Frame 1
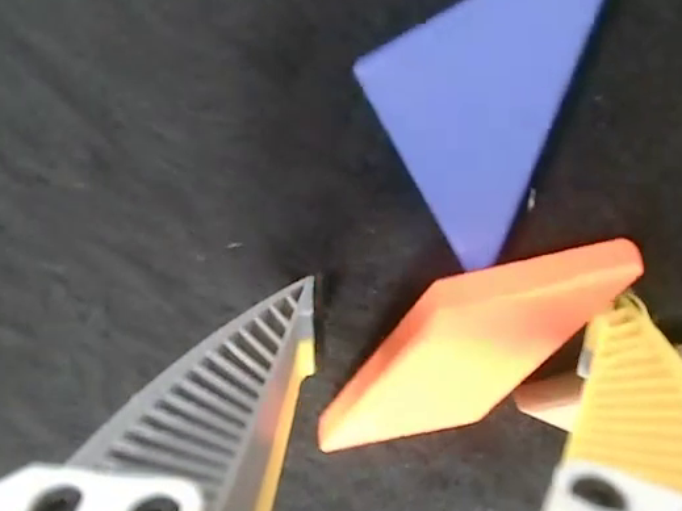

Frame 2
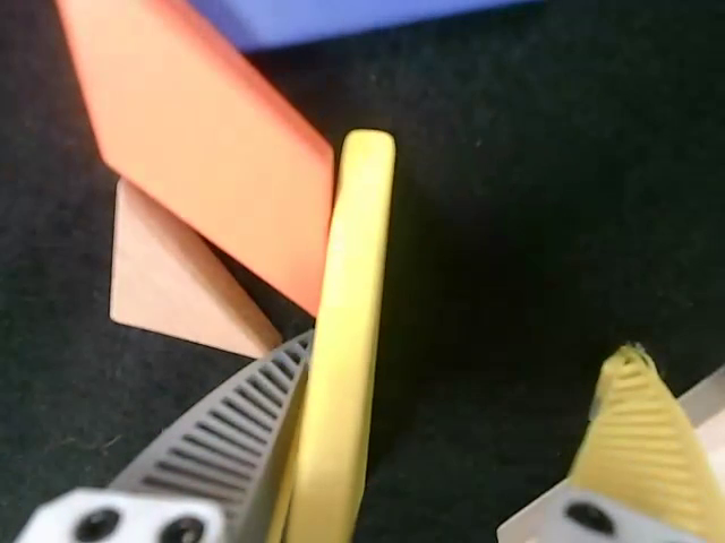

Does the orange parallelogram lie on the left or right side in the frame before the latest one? right
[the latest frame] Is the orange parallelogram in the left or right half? left
